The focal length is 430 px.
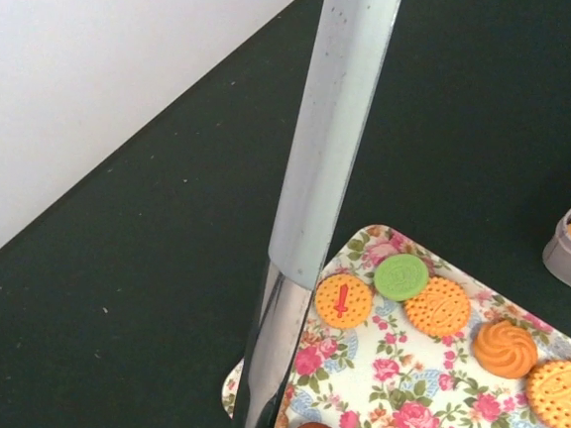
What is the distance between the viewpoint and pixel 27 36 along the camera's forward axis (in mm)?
434

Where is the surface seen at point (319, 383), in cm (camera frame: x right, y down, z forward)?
(2.7, 13.9, 35.5)

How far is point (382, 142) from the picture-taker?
18.10 inches

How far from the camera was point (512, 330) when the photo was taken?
332mm

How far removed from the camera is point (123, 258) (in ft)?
1.560

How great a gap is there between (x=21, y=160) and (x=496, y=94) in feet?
1.782

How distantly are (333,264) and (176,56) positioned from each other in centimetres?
36.3

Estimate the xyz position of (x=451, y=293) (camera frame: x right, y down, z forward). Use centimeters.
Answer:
(13.0, 6.3, 35.5)

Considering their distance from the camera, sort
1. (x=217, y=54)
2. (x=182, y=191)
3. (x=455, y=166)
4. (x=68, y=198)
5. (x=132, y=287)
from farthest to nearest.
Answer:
(x=217, y=54) → (x=68, y=198) → (x=182, y=191) → (x=132, y=287) → (x=455, y=166)

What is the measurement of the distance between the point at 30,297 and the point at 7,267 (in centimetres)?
7.2

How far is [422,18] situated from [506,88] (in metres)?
0.145

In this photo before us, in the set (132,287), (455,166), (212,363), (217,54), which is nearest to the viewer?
(212,363)

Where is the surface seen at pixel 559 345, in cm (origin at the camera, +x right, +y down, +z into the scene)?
(19.3, 9.3, 32.3)

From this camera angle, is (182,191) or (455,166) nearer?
(455,166)

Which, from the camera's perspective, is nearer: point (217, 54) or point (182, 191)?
point (182, 191)

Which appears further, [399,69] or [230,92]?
[230,92]

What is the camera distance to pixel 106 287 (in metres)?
0.461

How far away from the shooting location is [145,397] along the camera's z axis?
0.388 metres

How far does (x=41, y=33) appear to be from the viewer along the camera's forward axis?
0.442 metres

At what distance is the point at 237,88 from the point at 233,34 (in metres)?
0.100

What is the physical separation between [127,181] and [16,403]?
0.278 m

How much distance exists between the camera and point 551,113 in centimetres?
42.6

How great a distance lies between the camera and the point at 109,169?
1.818ft
